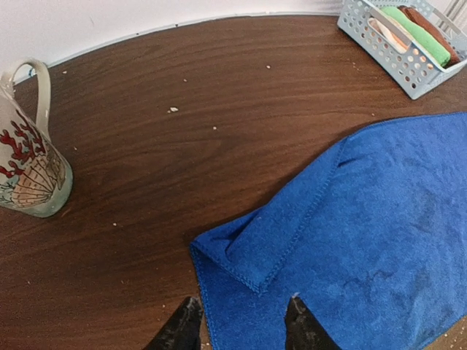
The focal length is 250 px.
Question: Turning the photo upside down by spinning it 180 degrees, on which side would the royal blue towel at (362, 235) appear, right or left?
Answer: left

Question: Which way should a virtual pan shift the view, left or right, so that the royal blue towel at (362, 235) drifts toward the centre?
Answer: right

